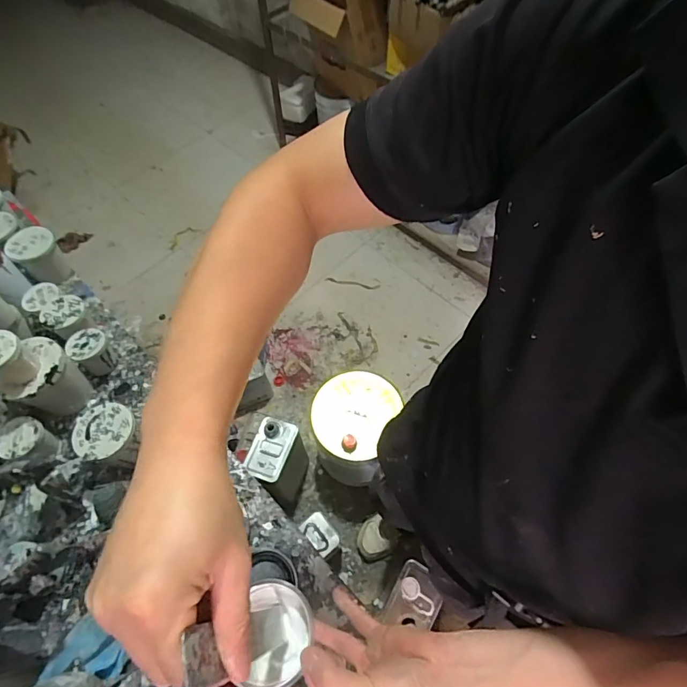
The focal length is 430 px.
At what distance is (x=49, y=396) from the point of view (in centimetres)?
74.6

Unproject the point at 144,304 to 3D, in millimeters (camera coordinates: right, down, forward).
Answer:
(-761, -151, 1640)

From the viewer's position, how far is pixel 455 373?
1.290 ft

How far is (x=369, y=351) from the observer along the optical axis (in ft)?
5.019

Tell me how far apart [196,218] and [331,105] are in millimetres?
704

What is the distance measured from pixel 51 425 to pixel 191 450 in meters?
0.664

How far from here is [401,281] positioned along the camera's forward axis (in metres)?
1.635

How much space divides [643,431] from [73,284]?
102.0cm

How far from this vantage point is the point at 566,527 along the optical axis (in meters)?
0.295

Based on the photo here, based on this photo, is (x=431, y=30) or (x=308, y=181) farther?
(x=431, y=30)

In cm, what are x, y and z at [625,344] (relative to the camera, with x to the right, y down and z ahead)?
(14.1, 0.1, 21.4)

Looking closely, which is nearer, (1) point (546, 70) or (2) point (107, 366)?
(1) point (546, 70)

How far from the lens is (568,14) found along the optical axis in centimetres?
19.5

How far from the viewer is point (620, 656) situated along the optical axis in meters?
0.310

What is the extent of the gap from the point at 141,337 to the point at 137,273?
0.904 ft

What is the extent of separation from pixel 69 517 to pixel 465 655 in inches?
25.79

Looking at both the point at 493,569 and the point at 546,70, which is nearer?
the point at 546,70

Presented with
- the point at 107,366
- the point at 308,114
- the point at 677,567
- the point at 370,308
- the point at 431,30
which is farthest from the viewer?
the point at 308,114

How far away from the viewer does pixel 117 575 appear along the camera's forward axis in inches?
8.22

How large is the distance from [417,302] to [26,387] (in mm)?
1234

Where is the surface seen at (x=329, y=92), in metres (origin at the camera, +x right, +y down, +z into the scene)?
(-0.050, -0.912, 1.558)

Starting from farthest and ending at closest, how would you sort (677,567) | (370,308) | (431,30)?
1. (370,308)
2. (431,30)
3. (677,567)

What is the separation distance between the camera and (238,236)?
1.006ft
